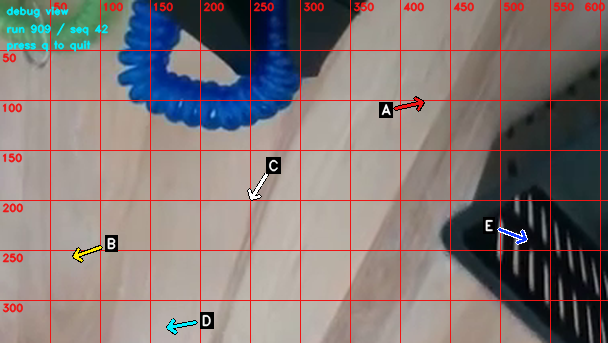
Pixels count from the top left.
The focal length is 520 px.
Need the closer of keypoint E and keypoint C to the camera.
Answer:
Keypoint E.
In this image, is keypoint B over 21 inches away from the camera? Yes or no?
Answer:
No.
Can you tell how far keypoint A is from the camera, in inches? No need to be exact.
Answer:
Around 6 inches.
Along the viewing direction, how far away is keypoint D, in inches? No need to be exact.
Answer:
Around 10 inches.
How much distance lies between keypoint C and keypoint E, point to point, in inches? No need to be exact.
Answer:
Around 4 inches.
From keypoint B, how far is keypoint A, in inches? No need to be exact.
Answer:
Around 6 inches.
